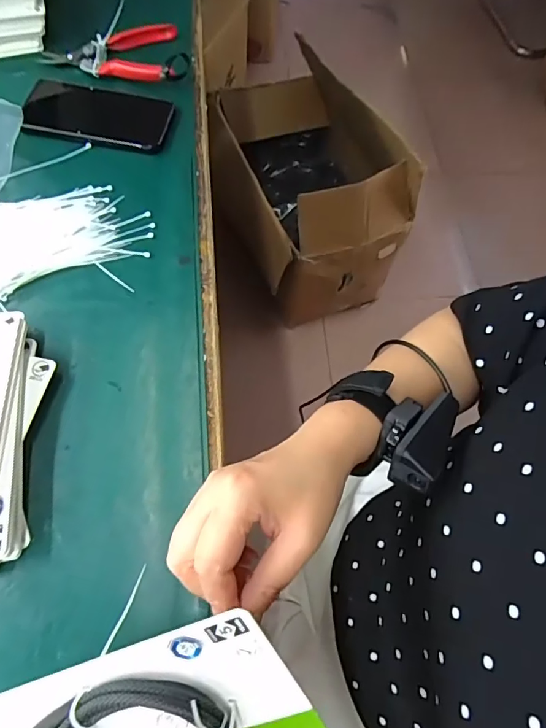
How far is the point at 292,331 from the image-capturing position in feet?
4.252

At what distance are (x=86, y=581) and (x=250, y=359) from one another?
977mm

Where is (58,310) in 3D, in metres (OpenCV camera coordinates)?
(-0.191, -0.047, 0.407)

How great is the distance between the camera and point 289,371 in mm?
1302

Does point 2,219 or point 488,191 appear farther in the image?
point 488,191

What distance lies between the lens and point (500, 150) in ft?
5.198

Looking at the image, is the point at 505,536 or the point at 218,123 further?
the point at 218,123

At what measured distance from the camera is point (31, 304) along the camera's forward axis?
40.9 centimetres

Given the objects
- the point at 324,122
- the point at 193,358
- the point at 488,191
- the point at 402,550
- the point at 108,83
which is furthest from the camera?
the point at 488,191

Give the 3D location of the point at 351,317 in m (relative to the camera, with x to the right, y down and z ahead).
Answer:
(0.227, -0.135, 1.313)

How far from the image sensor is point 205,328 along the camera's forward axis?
409 millimetres

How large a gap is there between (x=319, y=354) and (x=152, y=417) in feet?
3.184

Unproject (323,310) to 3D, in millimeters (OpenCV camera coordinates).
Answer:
(140, -148, 1258)

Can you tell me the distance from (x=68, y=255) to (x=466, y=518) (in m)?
0.390

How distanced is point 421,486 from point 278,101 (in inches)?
49.82

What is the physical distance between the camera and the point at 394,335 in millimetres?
1342

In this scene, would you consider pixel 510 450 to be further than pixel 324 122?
No

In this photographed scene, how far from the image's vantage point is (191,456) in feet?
1.178

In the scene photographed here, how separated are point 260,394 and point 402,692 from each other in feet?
3.190

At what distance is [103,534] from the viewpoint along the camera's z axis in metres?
0.334

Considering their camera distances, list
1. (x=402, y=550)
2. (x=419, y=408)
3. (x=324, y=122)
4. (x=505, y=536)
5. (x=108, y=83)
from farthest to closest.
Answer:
1. (x=324, y=122)
2. (x=108, y=83)
3. (x=402, y=550)
4. (x=419, y=408)
5. (x=505, y=536)

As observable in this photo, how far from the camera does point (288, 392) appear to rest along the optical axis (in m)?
1.300

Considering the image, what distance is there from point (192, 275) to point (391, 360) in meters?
0.201
